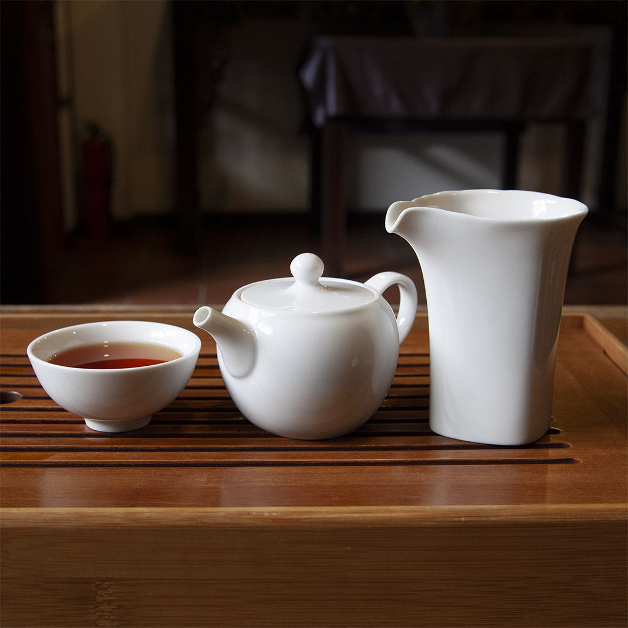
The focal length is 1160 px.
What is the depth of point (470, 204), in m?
0.50
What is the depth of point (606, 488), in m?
0.43
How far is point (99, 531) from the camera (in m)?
0.41
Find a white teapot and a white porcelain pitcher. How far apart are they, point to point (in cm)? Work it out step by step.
White teapot: pixel (310, 349), depth ≈ 44.9 cm
White porcelain pitcher: pixel (491, 304), depth ≈ 45.6 cm
Gap in the image plane ≈ 7.3 cm
Depth gap = 45.6 − 44.9 = 0.7 cm
Straight-line distance = √(gap in the image plane² + depth gap²) = √(7.3² + 0.7²) = 7.3 cm
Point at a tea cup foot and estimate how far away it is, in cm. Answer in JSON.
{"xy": [117, 424], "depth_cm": 47.9}
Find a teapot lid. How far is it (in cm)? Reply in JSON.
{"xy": [307, 289], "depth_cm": 47.2}
